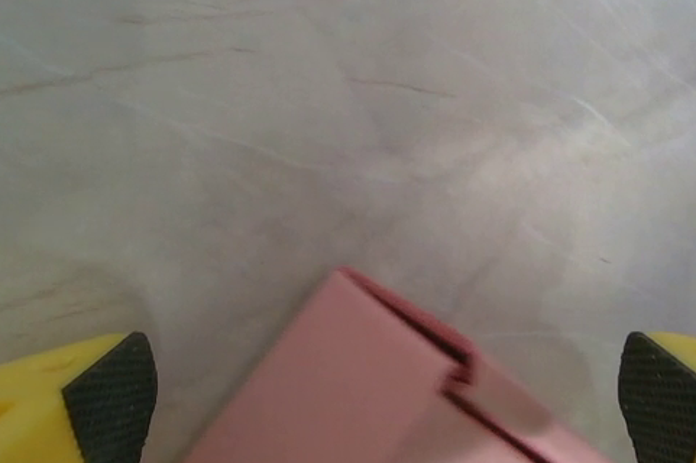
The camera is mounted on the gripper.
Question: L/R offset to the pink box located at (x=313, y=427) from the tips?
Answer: 0.012 meters to the left

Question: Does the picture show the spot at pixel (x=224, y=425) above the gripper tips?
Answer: no

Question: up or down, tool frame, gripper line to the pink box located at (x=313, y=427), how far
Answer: 0.011 meters down

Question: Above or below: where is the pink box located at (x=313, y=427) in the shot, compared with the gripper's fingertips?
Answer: below

